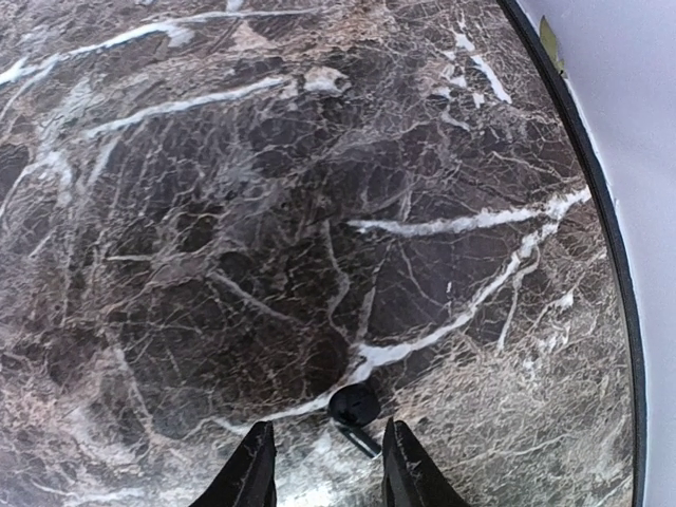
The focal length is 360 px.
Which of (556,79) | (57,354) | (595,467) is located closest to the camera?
(57,354)

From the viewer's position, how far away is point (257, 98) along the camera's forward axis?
123mm

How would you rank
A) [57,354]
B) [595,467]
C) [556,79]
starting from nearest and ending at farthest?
[57,354]
[595,467]
[556,79]

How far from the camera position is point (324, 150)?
12.5 cm

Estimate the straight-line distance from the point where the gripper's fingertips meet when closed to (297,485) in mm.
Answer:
44

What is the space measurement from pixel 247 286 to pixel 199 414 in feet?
0.164

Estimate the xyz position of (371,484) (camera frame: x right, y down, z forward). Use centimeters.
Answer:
(1.7, 8.9, 12.0)

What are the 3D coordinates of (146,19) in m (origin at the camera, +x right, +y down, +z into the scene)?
(-0.078, -0.101, 0.119)

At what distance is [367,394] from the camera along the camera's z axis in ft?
0.387

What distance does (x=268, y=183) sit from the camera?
0.122 meters

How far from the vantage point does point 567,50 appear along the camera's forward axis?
16.9 centimetres

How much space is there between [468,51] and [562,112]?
69 millimetres

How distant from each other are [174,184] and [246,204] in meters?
0.027

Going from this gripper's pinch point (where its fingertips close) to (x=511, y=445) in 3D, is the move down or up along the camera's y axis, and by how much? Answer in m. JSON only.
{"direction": "down", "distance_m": 0.030}

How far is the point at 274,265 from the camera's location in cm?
12.1

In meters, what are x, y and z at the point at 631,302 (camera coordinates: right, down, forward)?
(0.163, 0.026, 0.146)

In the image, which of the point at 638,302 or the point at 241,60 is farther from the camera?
the point at 638,302

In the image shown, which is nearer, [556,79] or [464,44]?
[464,44]

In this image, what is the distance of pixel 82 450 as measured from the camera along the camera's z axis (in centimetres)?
10.8

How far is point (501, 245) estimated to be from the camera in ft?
0.429

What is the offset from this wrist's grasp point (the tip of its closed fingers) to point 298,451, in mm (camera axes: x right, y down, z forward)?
(-11, 19, 24)

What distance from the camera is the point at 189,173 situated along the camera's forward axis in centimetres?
11.9

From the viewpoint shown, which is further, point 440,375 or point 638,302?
point 638,302

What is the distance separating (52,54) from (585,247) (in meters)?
0.258

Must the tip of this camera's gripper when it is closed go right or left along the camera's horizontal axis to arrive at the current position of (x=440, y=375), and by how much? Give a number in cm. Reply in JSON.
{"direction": "right", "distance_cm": 4.2}

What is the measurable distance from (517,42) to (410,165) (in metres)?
0.094

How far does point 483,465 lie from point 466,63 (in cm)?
17.1
